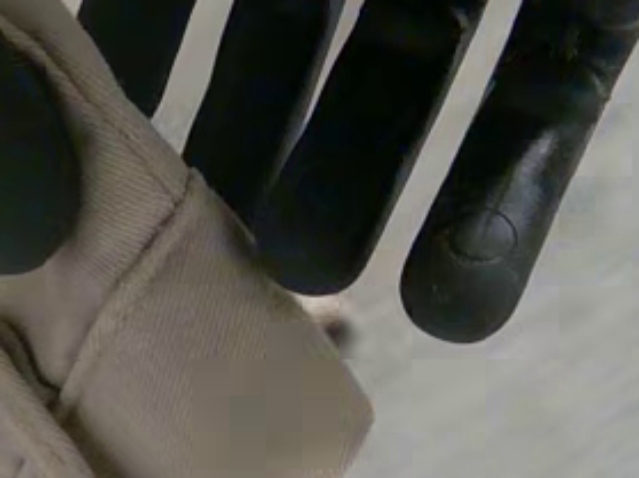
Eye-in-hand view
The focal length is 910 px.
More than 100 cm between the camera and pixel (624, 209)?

no

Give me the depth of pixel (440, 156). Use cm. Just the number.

56.8

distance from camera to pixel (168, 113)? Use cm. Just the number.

59.7

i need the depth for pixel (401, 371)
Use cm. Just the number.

55.4

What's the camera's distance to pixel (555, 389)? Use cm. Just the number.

54.1

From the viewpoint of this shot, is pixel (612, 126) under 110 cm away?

yes

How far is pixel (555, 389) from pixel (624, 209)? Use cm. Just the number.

11.1

